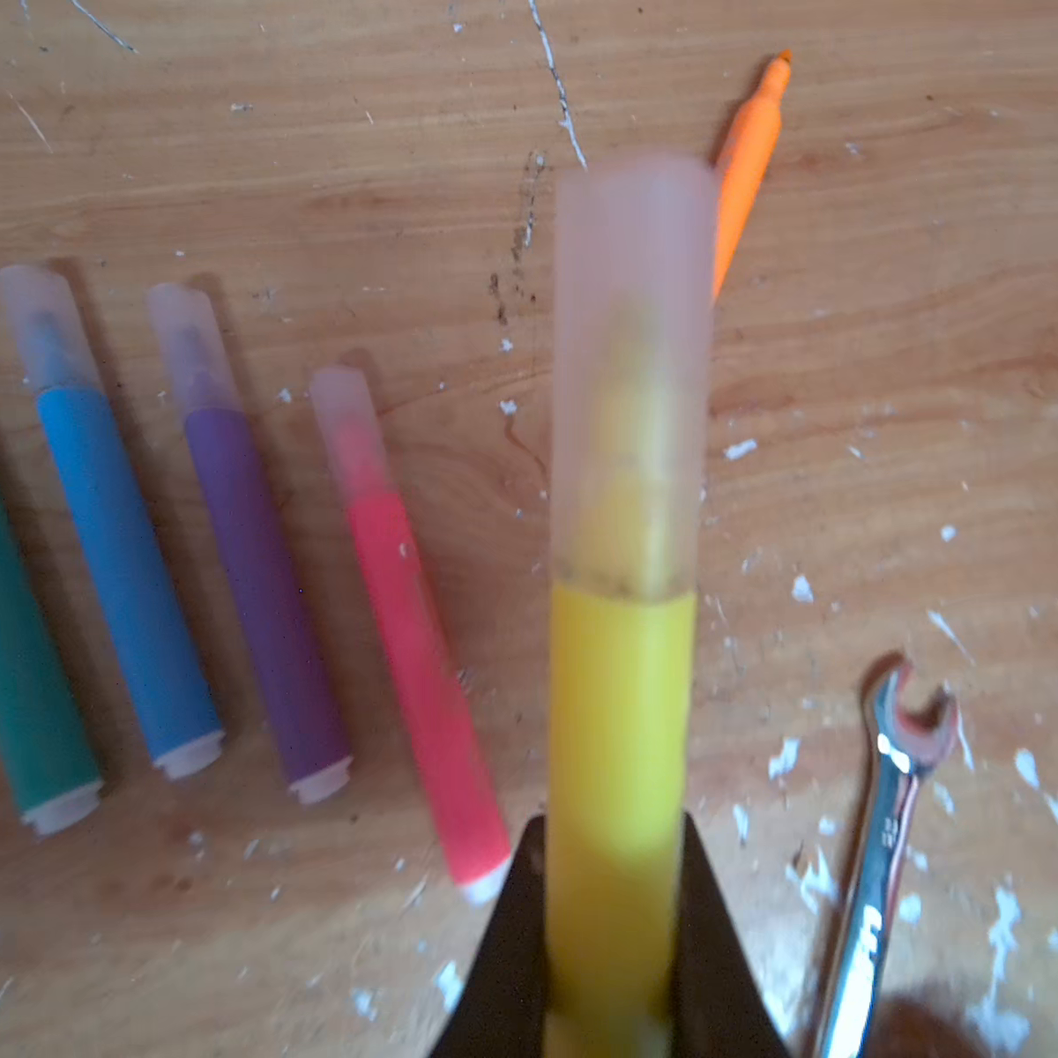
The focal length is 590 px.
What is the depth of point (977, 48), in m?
0.218
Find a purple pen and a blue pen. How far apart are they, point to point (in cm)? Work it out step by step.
Purple pen: at (308, 729), depth ≈ 14.7 cm
Blue pen: at (101, 490), depth ≈ 15.2 cm
Difference across the image ≈ 7.9 cm
Depth difference = 15.2 − 14.7 = 0.5 cm
Distance = √(difference across the image² + depth difference²) = √(7.9² + 0.5²) = 7.9 cm
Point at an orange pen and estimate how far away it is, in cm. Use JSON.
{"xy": [754, 130], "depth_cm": 18.9}
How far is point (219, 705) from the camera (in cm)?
15.6
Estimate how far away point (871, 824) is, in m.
0.164
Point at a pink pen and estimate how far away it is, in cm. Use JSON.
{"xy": [407, 619], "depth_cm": 15.3}
